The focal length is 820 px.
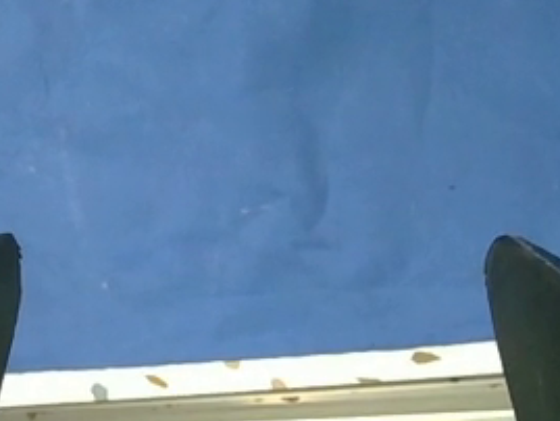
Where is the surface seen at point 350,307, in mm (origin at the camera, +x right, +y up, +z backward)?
(30, -41, -358)

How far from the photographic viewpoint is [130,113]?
33.6 centimetres

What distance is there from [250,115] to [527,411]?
0.205 meters

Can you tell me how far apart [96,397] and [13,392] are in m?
0.060

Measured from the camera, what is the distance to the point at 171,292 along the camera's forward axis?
1.280 feet

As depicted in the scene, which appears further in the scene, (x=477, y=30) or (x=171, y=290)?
(x=171, y=290)

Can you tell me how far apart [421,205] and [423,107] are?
4.3 centimetres

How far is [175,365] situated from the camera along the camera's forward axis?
425mm

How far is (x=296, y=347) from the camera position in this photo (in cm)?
38.2

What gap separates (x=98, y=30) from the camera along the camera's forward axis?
31.5 centimetres

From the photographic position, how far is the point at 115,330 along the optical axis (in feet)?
1.377

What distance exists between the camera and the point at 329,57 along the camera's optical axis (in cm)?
29.3

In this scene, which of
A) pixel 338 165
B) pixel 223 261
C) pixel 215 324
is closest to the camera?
pixel 338 165

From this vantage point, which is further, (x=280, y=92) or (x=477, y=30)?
(x=280, y=92)

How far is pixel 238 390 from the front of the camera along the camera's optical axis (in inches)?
16.69

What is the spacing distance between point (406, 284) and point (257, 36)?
12.1 centimetres

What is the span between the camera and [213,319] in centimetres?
39.1

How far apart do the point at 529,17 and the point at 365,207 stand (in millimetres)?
100

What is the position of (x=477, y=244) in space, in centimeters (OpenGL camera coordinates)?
(7.6, -1.3, -32.1)

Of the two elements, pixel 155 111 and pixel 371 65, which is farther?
pixel 155 111

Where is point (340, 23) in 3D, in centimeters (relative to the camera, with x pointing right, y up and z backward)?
(2.1, 6.5, -28.4)

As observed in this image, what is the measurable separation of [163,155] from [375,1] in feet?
0.384

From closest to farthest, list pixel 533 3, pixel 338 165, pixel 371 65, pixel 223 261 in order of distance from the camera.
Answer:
pixel 533 3 → pixel 371 65 → pixel 338 165 → pixel 223 261
